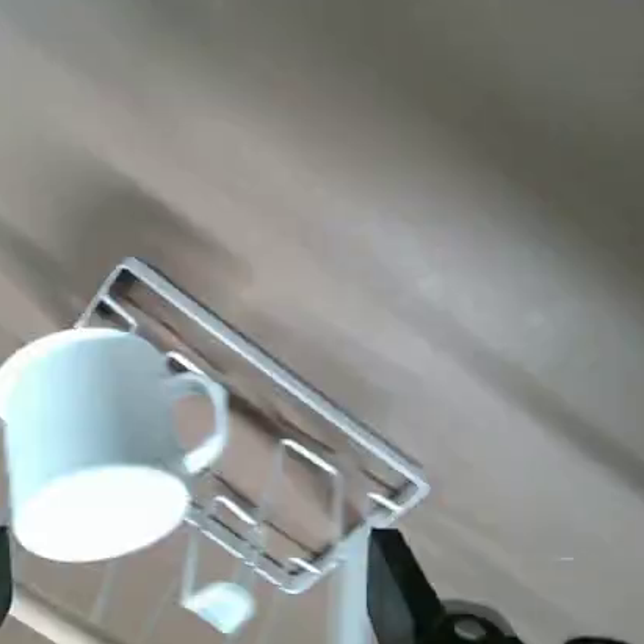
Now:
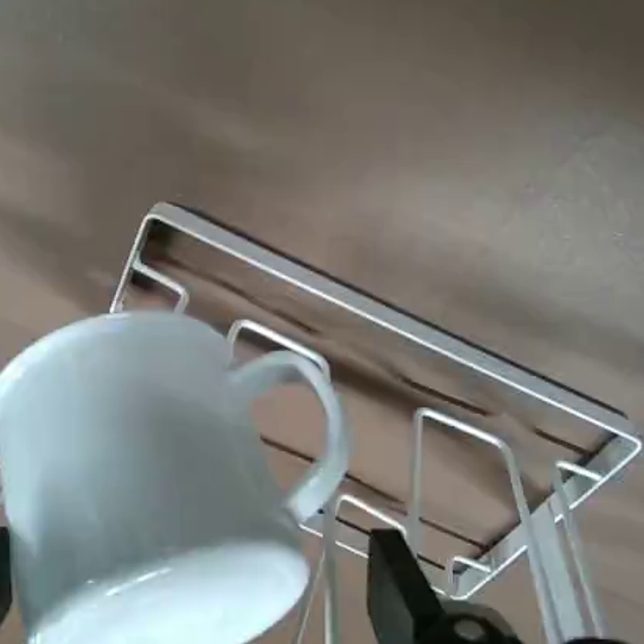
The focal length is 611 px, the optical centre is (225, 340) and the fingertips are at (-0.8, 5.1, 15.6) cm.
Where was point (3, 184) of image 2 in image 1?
[18, 219]
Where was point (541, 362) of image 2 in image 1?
[373, 421]
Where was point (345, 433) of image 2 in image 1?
[228, 439]
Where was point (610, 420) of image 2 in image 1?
[412, 470]
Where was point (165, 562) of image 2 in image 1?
[107, 467]
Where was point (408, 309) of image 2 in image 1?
[288, 366]
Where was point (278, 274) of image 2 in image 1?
[203, 324]
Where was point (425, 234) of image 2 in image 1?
[308, 318]
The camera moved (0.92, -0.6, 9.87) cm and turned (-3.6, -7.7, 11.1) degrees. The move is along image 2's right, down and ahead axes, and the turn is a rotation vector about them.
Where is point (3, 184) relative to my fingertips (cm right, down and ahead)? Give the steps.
Same point in image 1: (18, 219)
Lens distortion: small
Without the rotation = (18, 219) rotated by (3.6, 7.7, -11.1) degrees = (81, 218)
Parallax in x = 81 − 3 = 78 px
Pixels from centre = 81 − 225 = -144 px
Depth = (focal length × move right − pixels from centre × move ahead) / parallax = (611 × 0.92 − (-144) × 9.87) / 78 = (562.12 − (-1421.28)) / 78 = 1983.4 / 78 = 25.4 cm
Right of the camera = (x − centre x) × depth / focal length = (3 − 225) × 25.4 / 611 = -9.2 cm
Down from the camera = (y − centre y) × depth / focal length = (184 − 340) × 25.4 / 611 = -6.5 cm
From the fingertips = (right, down, depth) − fingertips = (-9.2, -6.5, 25.4) − (-0.8, 5.1, 15.6) = (-8.4, -11.6, 9.8) cm
Between the fingers? no
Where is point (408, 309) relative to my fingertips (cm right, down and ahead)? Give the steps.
Same point in image 1: (288, 366)
Lens distortion: small
Without the rotation = (288, 366) rotated by (3.6, 7.7, -11.1) degrees = (372, 307)
Parallax in x = 372 − 408 = -36 px
Pixels from centre = 372 − 225 = 147 px
Depth = (focal length × move right − pixels from centre × move ahead) / parallax = (611 × 0.92 − 147 × 9.87) / (-36) = (562.12 − 1450.89) / (-36) = -888.77 / (-36) = 24.7 cm
Right of the camera = (x − centre x) × depth / focal length = (408 − 225) × 24.7 / 611 = 7.4 cm
Down from the camera = (y − centre y) × depth / focal length = (309 − 340) × 24.7 / 611 = -1.3 cm
From the fingertips = (right, down, depth) − fingertips = (7.4, -1.3, 24.7) − (-0.8, 5.1, 15.6) = (8.2, -6.4, 9.1) cm
Between the fingers? no
